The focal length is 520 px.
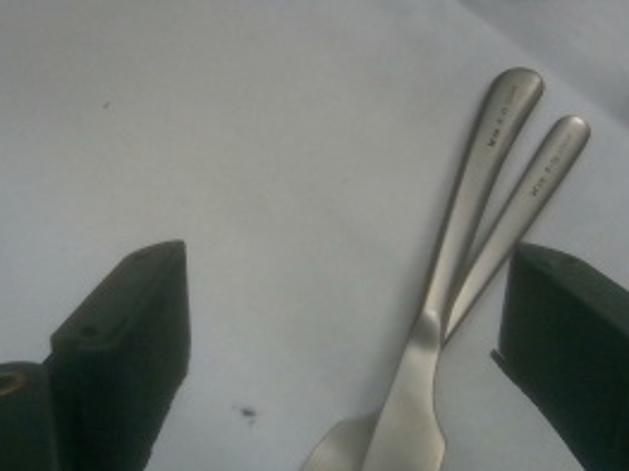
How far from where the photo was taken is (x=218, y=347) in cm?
17.5

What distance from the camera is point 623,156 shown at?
19.2cm

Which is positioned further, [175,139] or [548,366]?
[175,139]

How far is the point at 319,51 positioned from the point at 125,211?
9.8 centimetres

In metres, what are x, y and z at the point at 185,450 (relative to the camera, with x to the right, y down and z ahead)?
(-0.042, 0.070, 0.166)

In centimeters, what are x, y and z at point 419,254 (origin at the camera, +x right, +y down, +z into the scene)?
(3.7, 0.7, 18.3)

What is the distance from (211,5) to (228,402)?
0.158m

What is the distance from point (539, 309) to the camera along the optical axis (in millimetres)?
87

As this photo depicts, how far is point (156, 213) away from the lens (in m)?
0.189

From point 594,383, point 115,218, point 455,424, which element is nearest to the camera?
point 594,383

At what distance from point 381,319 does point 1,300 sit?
13.4 centimetres

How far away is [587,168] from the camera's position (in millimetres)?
191

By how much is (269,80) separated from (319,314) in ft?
0.309

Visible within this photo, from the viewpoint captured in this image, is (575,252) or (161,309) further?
(575,252)

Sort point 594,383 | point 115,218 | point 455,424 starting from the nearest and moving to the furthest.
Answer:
point 594,383, point 455,424, point 115,218

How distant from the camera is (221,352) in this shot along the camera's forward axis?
0.174 metres

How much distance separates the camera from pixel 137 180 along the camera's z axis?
19.3 cm

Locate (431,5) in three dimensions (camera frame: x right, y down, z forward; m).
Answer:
(0.047, -0.093, 0.213)

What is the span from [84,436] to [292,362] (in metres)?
0.108

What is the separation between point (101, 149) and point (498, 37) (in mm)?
161

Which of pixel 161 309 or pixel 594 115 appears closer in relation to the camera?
pixel 161 309

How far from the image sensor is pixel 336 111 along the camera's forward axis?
200mm

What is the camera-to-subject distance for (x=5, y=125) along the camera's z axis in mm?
201
